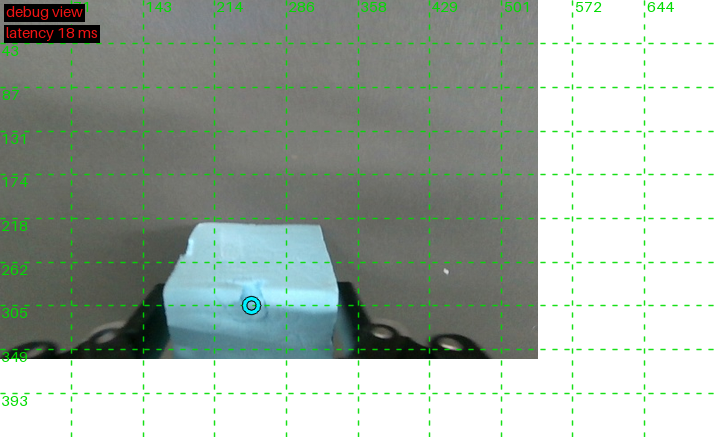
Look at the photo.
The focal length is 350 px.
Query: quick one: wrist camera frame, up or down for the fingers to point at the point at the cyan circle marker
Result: up
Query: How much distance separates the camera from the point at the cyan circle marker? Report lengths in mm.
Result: 124
